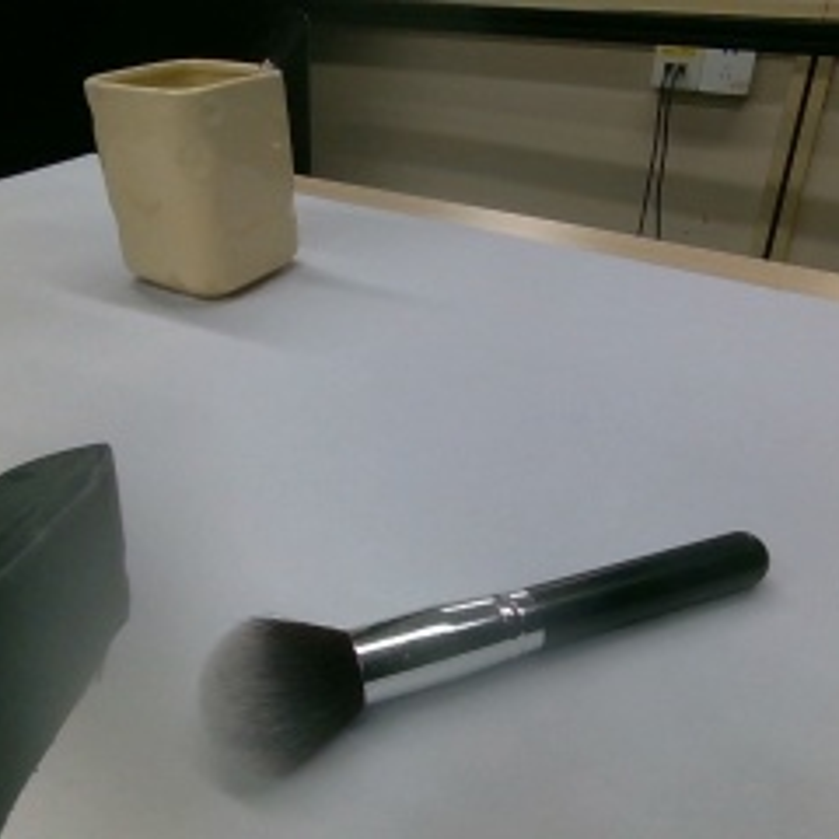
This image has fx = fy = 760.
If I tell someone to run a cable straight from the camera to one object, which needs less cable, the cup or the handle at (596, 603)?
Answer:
the handle
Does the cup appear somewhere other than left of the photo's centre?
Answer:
no
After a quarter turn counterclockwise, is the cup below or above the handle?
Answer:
below
